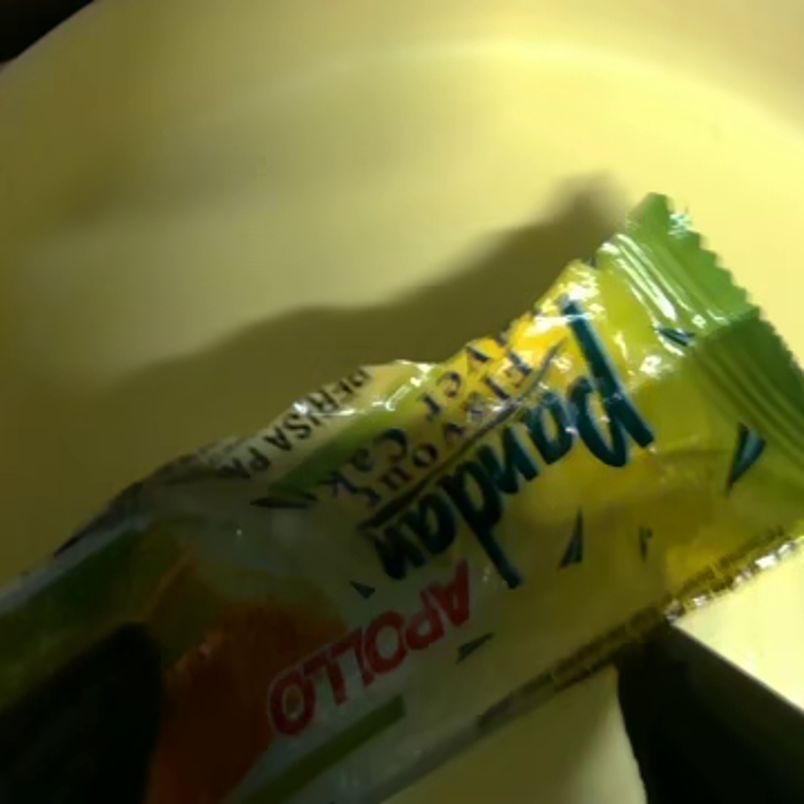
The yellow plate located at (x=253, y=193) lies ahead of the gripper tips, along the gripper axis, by 1.3 in.
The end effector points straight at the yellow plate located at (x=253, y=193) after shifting 0.7 in to the left and 2.1 in up.
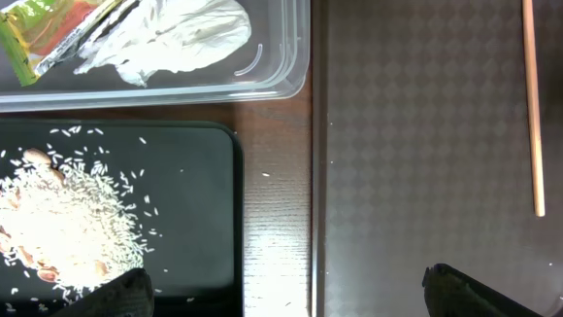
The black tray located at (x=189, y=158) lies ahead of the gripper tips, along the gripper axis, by 6.6 in.
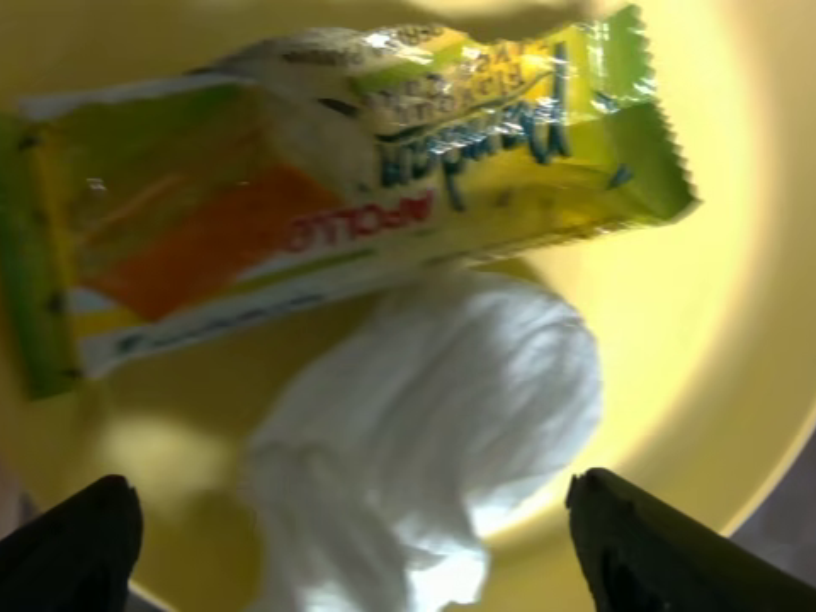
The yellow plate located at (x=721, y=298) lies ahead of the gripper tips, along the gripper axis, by 1.8 in.
